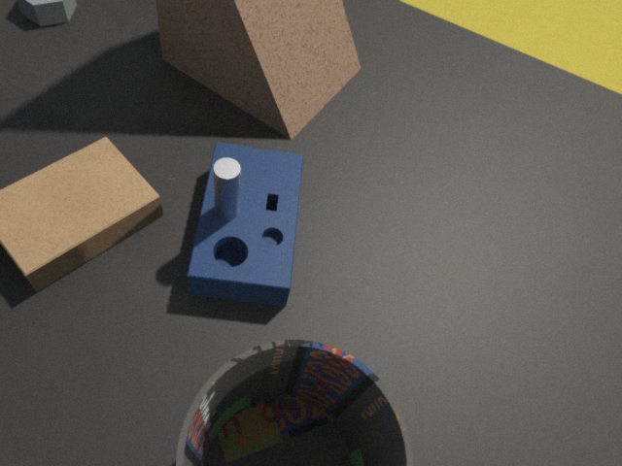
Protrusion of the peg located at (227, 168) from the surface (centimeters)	4
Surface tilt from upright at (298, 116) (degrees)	32
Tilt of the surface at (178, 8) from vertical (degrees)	0
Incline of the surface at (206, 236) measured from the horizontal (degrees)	0
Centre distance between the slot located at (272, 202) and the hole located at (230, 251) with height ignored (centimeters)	4
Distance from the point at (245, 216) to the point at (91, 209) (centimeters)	8
